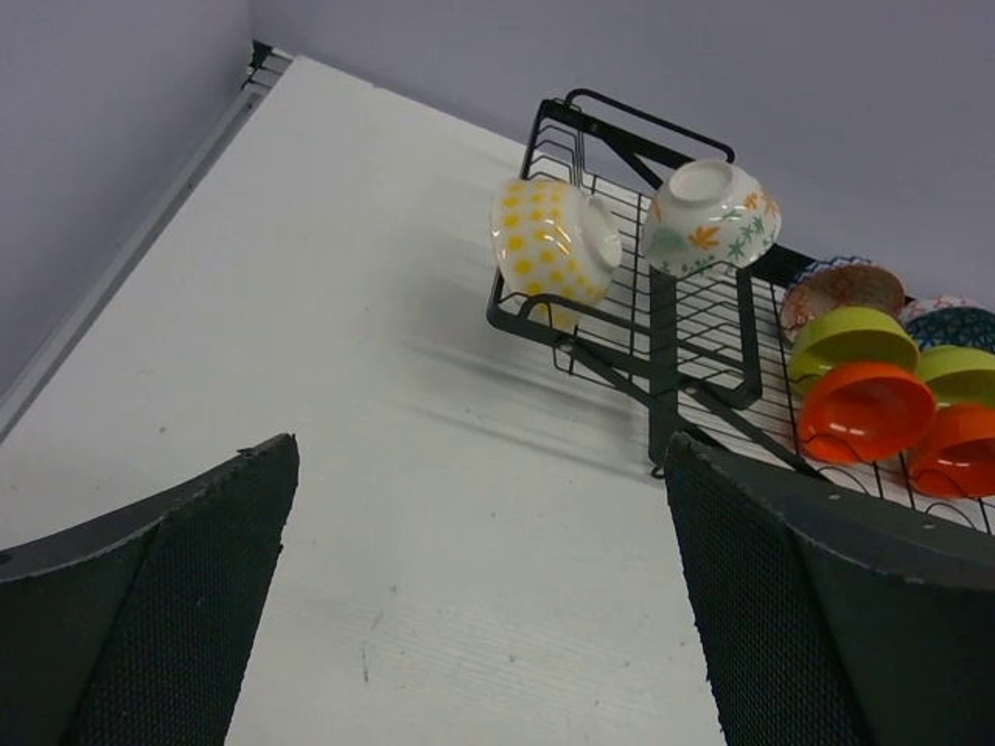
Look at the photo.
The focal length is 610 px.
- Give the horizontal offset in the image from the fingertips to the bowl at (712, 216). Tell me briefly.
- About 17.5 cm right.
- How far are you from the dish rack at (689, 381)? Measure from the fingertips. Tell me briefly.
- 30.3 cm, roughly.
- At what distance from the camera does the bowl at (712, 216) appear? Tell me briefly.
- Approximately 48.4 cm.
